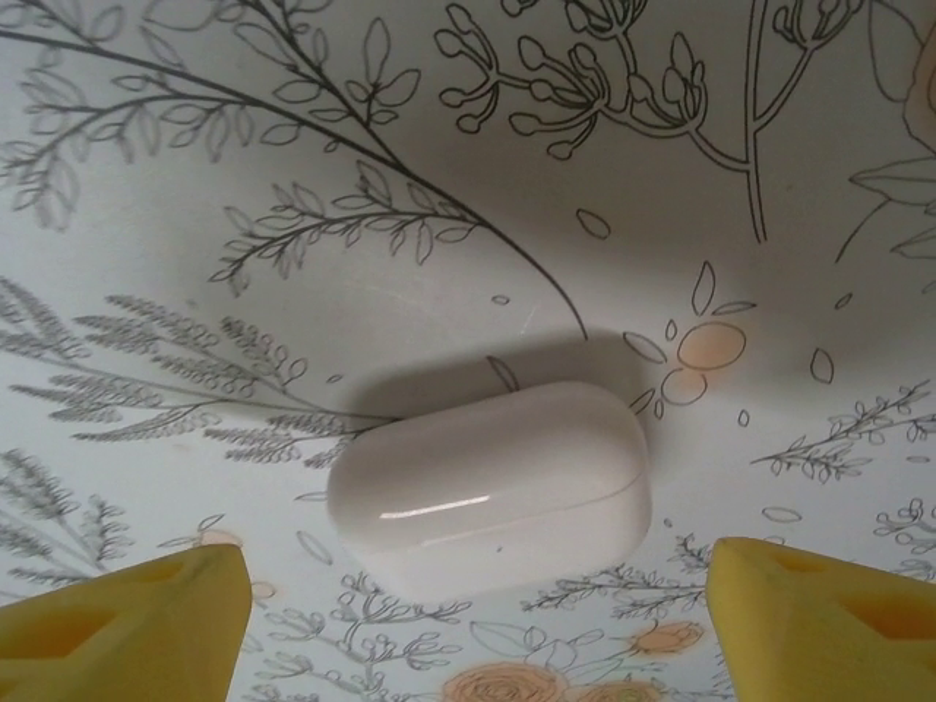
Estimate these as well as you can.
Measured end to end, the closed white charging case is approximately 58 millimetres.
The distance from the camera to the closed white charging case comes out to 98 millimetres.
